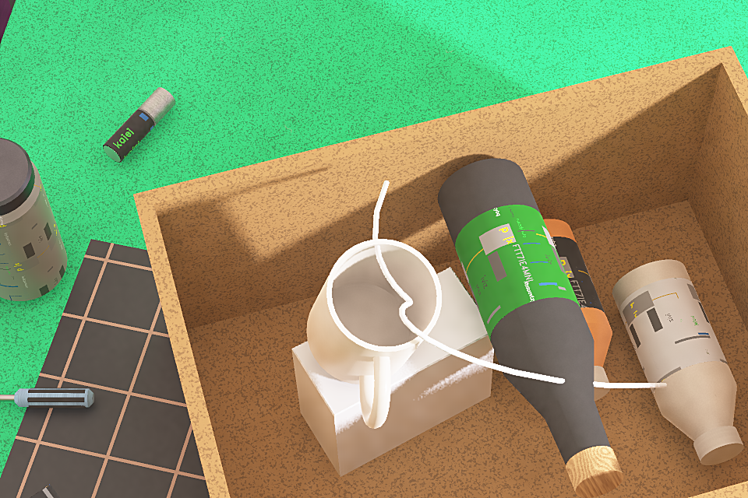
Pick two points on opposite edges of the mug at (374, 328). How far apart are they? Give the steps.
Actual span ≈ 6.7 cm
Opposite edges: (317, 299), (414, 349)
Span in pixels = √((414 - 317)² + (349 - 299)²) = 109 px
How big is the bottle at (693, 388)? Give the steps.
Actual span ≈ 14.2 cm
Opposite edges: (643, 265), (724, 461)
Span in pixels = √((724 - 643)² + (461 - 265)²) = 212 px
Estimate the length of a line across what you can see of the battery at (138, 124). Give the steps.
Actual span ≈ 6.8 cm
Opposite edges: (109, 156), (169, 92)
Span in pixels = √((169 - 109)² + (156 - 92)²) = 88 px
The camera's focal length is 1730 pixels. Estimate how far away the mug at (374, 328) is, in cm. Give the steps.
Distance from the camera = focal length × actual span / span in pixels = 1730 × 6.7 / 109 = 106.3 cm
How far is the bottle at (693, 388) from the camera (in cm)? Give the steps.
Distance from the camera = focal length × actual span / span in pixels = 1730 × 14.2 / 212 = 115.9 cm
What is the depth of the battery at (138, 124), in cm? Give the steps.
Distance from the camera = focal length × actual span / span in pixels = 1730 × 6.8 / 88 = 133.7 cm
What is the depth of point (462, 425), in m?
1.182
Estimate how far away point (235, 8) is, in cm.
137.7
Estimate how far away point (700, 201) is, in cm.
124.2
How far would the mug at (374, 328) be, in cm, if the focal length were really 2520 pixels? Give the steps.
Distance from the camera = focal length × actual span / span in pixels = 2520 × 6.7 / 109 = 154.9 cm
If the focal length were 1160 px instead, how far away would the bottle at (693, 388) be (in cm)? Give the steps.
Distance from the camera = focal length × actual span / span in pixels = 1160 × 14.2 / 212 = 77.7 cm
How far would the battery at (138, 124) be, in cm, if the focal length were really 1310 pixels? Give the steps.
Distance from the camera = focal length × actual span / span in pixels = 1310 × 6.8 / 88 = 101.2 cm
